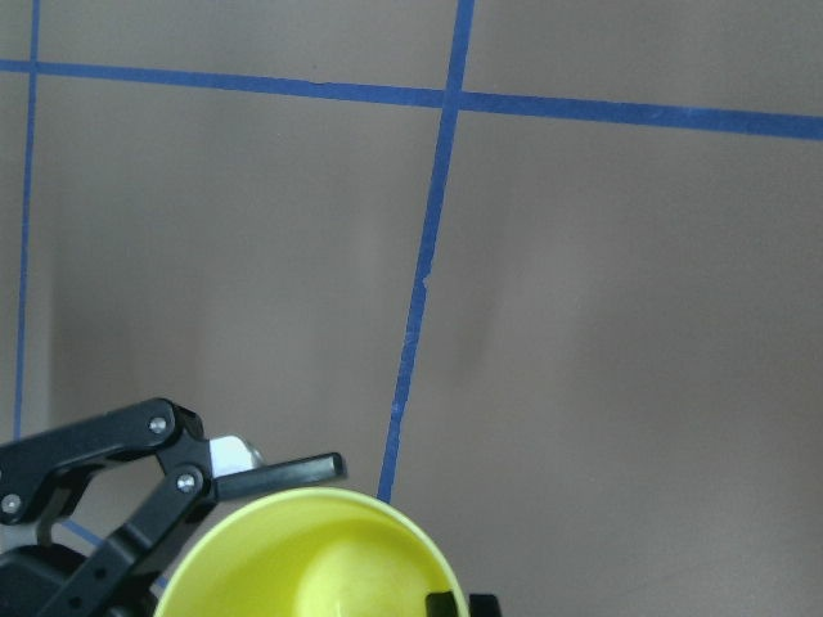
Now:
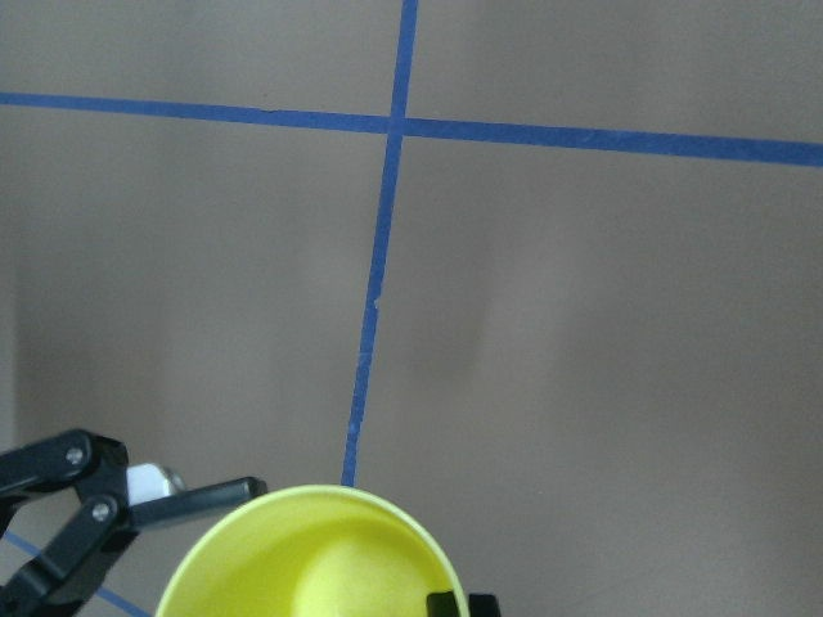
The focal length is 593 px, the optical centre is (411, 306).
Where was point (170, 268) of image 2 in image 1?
[212, 242]
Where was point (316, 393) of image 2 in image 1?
[360, 372]
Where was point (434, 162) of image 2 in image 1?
[490, 138]
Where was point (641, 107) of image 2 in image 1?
[714, 83]
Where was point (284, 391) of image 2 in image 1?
[326, 369]
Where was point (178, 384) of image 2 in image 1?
[217, 360]
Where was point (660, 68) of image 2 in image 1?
[737, 42]
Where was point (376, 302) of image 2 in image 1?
[425, 280]
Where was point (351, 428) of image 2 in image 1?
[395, 408]
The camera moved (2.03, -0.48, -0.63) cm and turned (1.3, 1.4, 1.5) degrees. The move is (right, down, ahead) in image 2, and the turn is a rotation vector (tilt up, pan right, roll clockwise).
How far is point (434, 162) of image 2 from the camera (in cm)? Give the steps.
Match in image 1: (490, 138)
Lens distortion: small
Corrected for the turn = (490, 138) rotated by (-1.3, -1.4, -1.5) degrees = (471, 151)
Disparity in x = 471 - 434 = 37 px
Pixels from centre = 471 - 411 = 60 px
Depth = (focal length * move right - pixels from centre * move ahead) / disparity = (593 * 2.03 - 60 * (-0.63)) / 37 = (1203.79 - (-37.8)) / 37 = 1241.59 / 37 = 33.6 cm
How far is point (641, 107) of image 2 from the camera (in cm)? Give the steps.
Match in image 1: (714, 83)
Lens distortion: small
Corrected for the turn = (714, 83) rotated by (-1.3, -1.4, -1.5) degrees = (688, 93)
Disparity in x = 688 - 641 = 47 px
Pixels from centre = 688 - 411 = 277 px
Depth = (focal length * move right - pixels from centre * move ahead) / disparity = (593 * 2.03 - 277 * (-0.63)) / 47 = (1203.79 - (-174.51)) / 47 = 1378.3 / 47 = 29.3 cm
